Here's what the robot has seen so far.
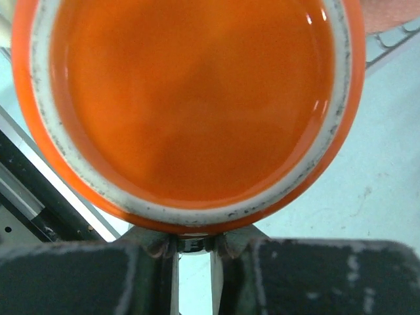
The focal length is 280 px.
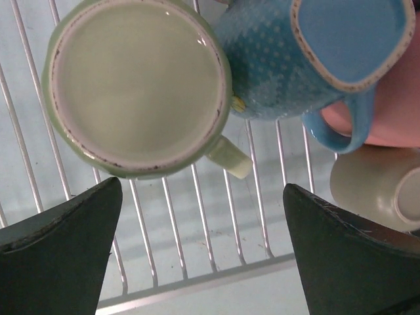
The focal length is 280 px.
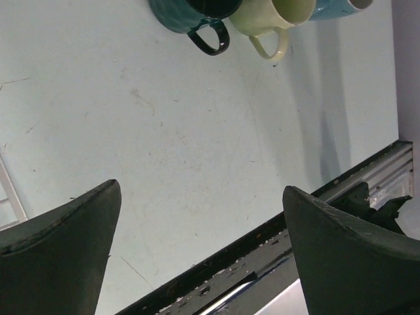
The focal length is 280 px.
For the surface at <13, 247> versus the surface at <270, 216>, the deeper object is the surface at <270, 216>.
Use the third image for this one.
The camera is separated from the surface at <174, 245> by 406 mm.
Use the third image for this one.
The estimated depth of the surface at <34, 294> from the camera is 78 mm.
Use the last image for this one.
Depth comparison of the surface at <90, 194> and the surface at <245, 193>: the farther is the surface at <245, 193>.
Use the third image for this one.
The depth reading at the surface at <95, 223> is 118 mm.
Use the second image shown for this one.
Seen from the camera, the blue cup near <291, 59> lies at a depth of 113 mm.
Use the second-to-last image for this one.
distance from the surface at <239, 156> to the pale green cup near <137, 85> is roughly 74 mm
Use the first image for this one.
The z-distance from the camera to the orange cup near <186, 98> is 87 mm.
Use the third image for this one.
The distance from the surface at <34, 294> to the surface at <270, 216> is 455 mm.
